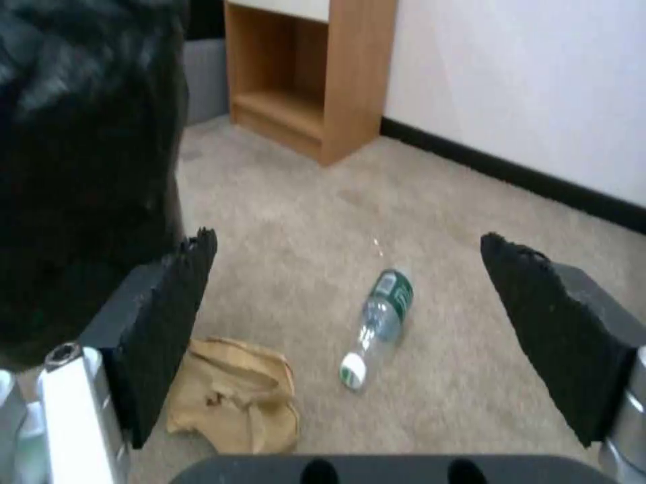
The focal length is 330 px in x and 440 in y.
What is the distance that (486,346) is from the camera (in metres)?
0.502

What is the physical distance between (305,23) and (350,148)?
43.6 centimetres

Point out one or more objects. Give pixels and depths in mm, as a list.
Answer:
- bottle (379,323): 456 mm

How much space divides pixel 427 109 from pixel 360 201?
1.302ft

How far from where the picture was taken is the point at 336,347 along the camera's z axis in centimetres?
48.0

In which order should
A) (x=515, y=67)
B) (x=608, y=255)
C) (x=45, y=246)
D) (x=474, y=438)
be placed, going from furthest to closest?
(x=515, y=67) → (x=608, y=255) → (x=474, y=438) → (x=45, y=246)

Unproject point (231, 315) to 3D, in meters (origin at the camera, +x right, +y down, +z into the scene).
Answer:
(-0.142, 0.084, 0.505)

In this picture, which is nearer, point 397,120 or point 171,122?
point 171,122

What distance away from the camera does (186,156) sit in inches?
34.71

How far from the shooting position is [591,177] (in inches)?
31.76

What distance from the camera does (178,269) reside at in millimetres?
99

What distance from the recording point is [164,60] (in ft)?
0.515

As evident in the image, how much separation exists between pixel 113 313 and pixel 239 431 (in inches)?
11.69

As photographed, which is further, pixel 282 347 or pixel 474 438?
pixel 282 347

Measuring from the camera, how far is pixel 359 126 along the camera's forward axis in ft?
3.260

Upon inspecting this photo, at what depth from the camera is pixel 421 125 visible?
1036mm

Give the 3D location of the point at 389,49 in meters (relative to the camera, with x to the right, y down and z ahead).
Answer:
(0.202, -0.449, 1.005)

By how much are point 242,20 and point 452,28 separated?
0.618 meters
